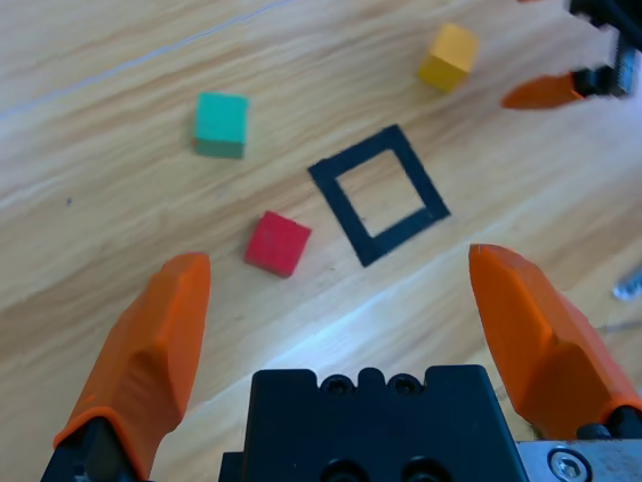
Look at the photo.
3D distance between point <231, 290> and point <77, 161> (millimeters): 166
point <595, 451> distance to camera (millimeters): 71
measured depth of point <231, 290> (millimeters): 374
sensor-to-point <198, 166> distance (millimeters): 385
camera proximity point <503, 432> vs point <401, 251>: point <503, 432>
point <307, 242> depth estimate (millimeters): 394
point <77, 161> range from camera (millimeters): 365
